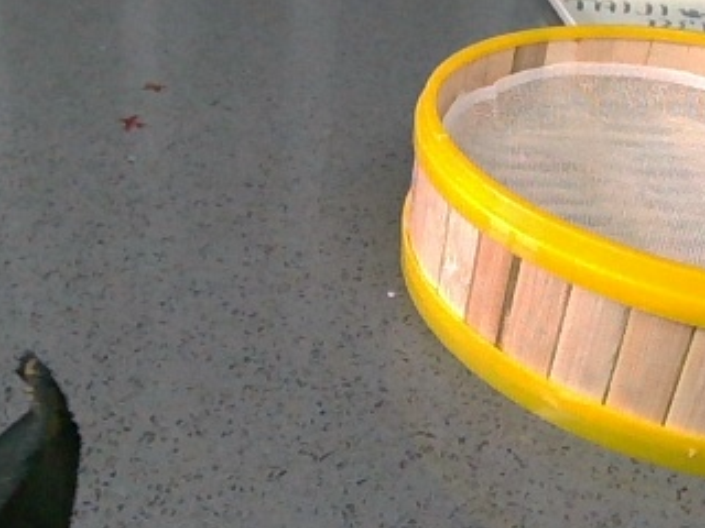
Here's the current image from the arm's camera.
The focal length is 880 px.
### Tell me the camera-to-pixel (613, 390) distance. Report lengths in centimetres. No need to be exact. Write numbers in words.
twenty-six centimetres

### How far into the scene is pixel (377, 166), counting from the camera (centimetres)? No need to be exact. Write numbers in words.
forty-two centimetres

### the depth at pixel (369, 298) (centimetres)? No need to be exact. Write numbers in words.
thirty-three centimetres

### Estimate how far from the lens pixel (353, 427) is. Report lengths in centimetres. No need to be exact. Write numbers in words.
twenty-seven centimetres

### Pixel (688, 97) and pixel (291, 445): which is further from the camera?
pixel (688, 97)

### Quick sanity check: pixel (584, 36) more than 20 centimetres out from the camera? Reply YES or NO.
YES

